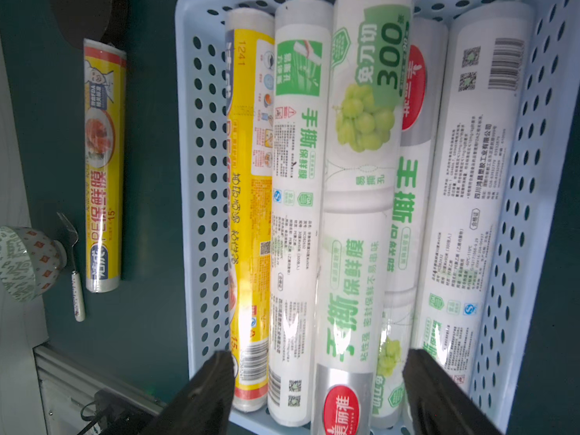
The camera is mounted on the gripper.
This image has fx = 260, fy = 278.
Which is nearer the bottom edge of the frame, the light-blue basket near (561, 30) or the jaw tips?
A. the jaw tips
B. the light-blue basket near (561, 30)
A. the jaw tips
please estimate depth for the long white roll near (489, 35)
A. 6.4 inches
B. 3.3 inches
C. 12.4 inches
A. 6.4 inches
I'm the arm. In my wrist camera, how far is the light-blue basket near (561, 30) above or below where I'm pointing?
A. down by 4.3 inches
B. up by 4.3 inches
B. up by 4.3 inches
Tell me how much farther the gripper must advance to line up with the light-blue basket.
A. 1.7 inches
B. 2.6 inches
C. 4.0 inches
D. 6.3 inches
C. 4.0 inches
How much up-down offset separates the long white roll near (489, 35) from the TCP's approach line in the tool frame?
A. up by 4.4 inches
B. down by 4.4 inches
A. up by 4.4 inches
